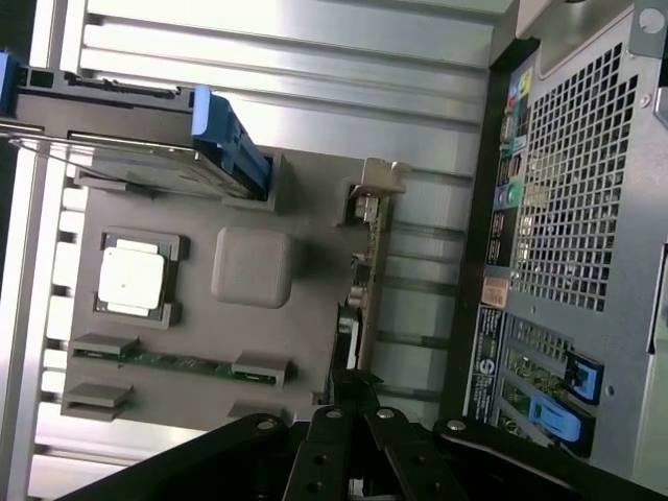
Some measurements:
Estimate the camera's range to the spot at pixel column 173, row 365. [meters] 0.275
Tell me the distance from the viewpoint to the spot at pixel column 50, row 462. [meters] 0.304
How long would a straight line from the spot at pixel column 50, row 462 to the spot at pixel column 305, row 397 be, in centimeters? 19.9
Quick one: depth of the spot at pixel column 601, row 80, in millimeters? 178
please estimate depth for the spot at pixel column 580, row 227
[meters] 0.180
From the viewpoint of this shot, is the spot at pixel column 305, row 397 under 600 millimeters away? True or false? true
